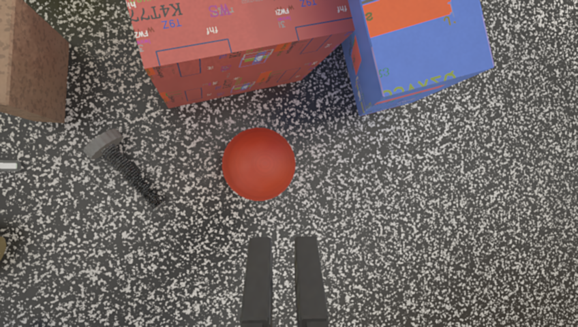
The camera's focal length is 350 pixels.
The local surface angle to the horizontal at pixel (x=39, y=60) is 90 deg.
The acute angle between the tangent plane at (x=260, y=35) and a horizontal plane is 0 deg.
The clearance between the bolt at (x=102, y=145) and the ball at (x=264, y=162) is 3.5 centimetres.
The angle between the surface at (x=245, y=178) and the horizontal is 37 deg.
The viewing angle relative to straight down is 14 deg.
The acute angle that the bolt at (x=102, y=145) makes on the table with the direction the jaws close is 51 deg.
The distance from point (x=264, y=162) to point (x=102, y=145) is 8.1 centimetres.
